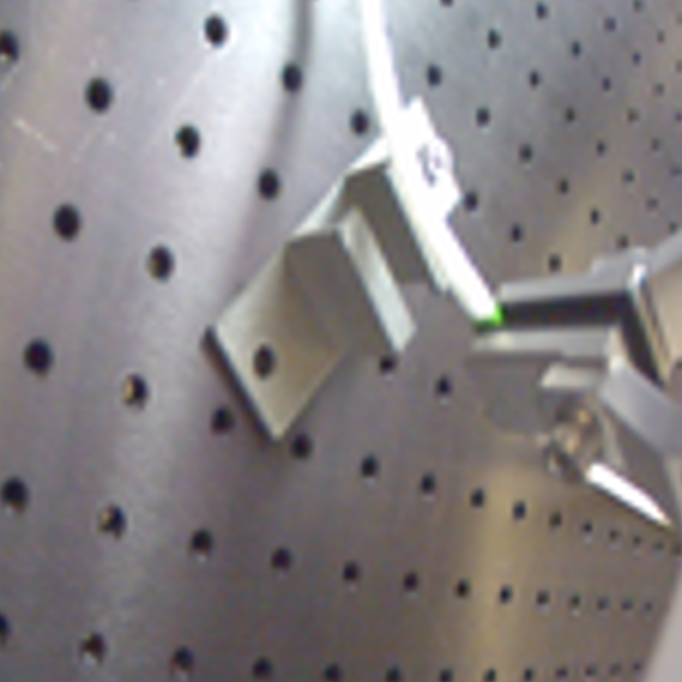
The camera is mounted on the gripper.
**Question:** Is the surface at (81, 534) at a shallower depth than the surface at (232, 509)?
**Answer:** Yes.

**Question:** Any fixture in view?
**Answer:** Yes.

